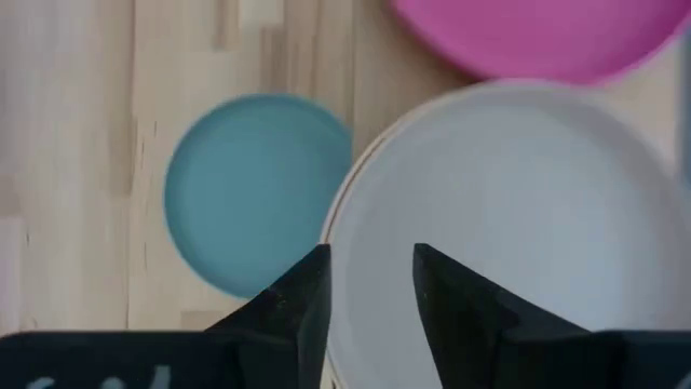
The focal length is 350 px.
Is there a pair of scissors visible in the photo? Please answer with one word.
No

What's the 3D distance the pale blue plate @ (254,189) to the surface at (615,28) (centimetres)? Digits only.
29.0

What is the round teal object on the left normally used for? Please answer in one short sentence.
It is a plate, which is normally used for serving or holding food.

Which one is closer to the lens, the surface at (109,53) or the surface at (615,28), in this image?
surface at (615,28)

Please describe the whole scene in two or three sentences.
The view looks down on a light wooden surface holding several round pieces of dishware. A teal plate lies on the left, a large whitish round piece occupies the right, and a bright pink one is partly visible at the top. The two dark fingers of a gripper extend into view from the bottom.

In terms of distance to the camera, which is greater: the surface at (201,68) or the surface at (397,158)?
surface at (201,68)

